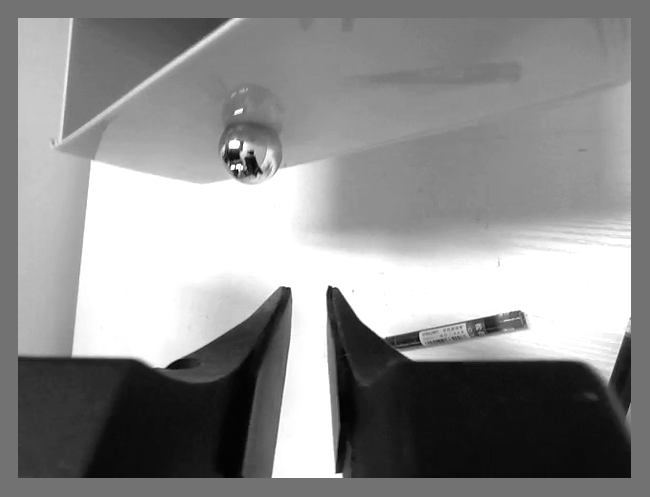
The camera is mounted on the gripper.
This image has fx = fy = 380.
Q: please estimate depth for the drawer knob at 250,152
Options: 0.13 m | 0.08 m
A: 0.13 m
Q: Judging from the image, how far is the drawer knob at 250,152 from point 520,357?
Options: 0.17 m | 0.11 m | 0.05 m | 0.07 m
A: 0.17 m
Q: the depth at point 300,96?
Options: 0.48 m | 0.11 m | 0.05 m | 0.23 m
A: 0.11 m
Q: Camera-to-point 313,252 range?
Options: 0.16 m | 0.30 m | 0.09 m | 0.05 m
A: 0.30 m
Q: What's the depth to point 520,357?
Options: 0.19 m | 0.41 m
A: 0.19 m
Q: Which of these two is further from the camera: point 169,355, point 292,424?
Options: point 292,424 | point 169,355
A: point 169,355
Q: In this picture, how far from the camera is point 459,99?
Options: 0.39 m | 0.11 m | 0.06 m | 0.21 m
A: 0.11 m
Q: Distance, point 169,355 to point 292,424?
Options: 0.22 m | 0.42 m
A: 0.22 m
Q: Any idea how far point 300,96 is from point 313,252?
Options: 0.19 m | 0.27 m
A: 0.19 m
